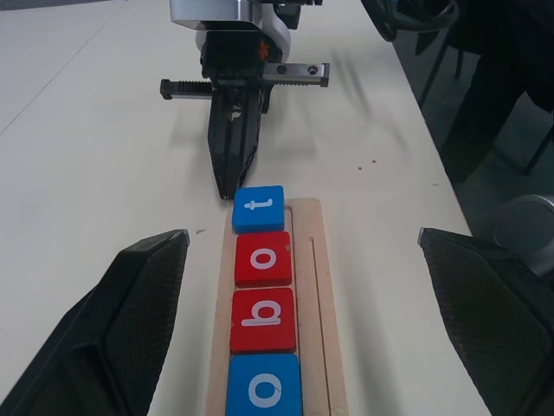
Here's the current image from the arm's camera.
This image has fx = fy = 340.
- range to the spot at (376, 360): 15.6 centimeters
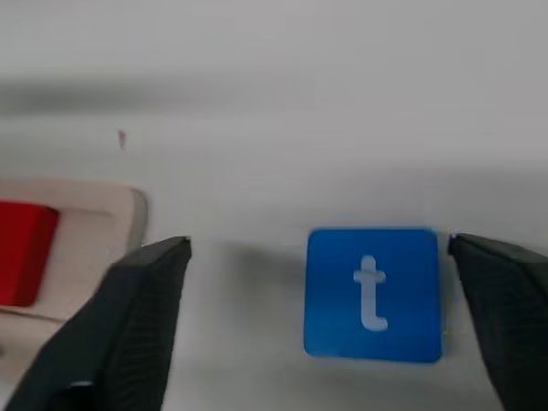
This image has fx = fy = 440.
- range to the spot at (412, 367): 10.9 centimeters
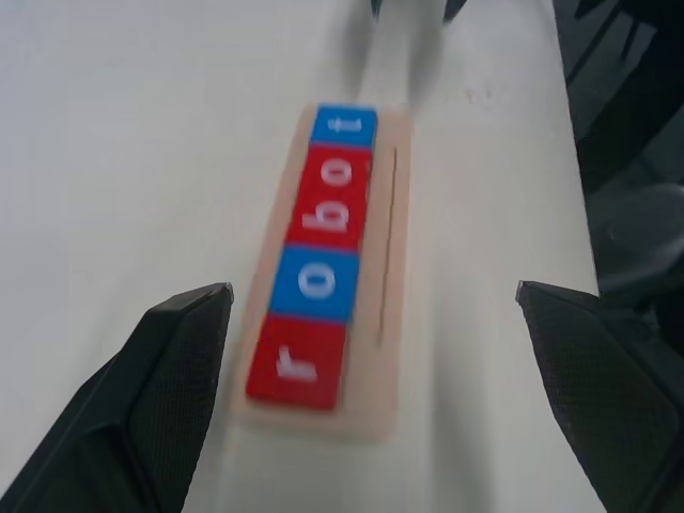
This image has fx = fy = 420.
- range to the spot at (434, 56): 27.4 centimeters
